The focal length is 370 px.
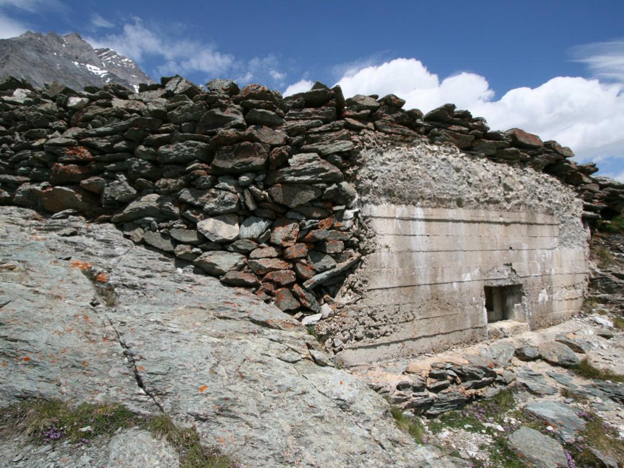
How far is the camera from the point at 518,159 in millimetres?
8337

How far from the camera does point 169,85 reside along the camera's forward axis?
6342 millimetres

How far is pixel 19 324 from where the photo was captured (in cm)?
378

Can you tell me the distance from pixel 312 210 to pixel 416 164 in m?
2.34

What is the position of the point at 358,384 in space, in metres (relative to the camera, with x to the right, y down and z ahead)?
(0.62, 1.99, 4.87)

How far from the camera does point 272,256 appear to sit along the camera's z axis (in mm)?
5528

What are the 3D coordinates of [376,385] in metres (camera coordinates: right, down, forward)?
(0.91, 2.14, 5.20)

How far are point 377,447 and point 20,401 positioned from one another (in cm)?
355

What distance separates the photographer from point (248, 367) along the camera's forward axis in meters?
4.31

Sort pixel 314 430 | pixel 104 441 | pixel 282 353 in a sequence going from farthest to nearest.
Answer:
1. pixel 282 353
2. pixel 314 430
3. pixel 104 441

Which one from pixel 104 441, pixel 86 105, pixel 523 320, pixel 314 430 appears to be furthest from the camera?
pixel 523 320

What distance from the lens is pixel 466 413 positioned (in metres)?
5.49

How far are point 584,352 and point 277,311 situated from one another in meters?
6.54

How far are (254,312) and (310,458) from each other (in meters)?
1.98

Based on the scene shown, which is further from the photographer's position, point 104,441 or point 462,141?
point 462,141

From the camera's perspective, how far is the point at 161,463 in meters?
3.13

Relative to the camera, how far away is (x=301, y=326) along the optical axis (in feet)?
17.3

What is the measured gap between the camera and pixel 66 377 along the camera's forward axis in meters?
3.53

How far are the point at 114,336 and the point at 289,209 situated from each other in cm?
295

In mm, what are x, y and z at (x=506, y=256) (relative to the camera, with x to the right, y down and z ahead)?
(4061, 477, 7789)

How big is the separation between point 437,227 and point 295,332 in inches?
132

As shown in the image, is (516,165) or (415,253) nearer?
(415,253)

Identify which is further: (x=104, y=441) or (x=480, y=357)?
(x=480, y=357)
